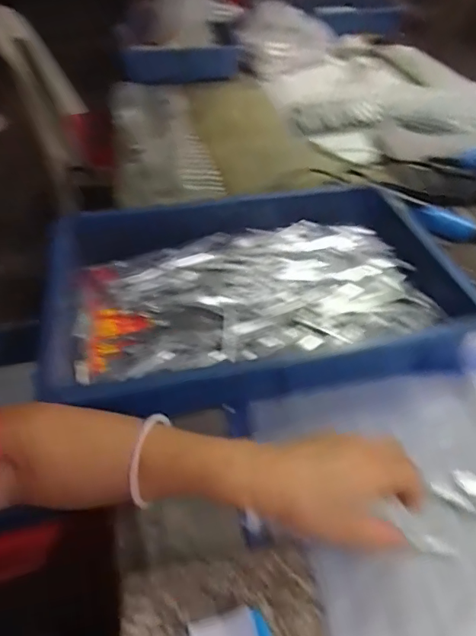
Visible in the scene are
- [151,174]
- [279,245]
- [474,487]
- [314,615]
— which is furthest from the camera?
[151,174]

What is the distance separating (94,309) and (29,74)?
1.328m

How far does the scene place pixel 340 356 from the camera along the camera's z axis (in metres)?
0.435

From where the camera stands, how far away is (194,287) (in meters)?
0.594

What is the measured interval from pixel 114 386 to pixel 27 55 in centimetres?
143.1

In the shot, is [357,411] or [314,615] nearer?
[314,615]

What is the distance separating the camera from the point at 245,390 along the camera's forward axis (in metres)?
0.452

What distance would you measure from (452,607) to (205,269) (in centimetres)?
42.3

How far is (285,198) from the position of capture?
2.107 feet

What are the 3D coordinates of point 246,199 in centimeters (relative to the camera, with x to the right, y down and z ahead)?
(1.1, -15.8, 63.8)

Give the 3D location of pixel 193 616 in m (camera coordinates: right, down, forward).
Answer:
(-0.030, 0.199, 0.330)

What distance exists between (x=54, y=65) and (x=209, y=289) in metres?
1.284

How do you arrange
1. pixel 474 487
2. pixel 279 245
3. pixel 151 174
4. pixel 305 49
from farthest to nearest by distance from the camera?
pixel 305 49 > pixel 151 174 > pixel 279 245 > pixel 474 487

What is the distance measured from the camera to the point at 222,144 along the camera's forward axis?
93.5cm

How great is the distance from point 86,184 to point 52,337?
3.480ft

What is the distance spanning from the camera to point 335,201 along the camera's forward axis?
0.650 metres

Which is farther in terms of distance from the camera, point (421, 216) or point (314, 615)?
point (421, 216)

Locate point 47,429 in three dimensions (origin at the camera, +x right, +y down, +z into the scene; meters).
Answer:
(-0.138, 0.081, 0.355)

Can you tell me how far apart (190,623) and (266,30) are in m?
1.257

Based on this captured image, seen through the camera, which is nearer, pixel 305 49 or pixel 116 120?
pixel 116 120

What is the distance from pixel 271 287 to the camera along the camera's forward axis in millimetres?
569

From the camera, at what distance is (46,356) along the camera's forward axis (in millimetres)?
526

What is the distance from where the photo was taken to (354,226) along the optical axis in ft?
2.165
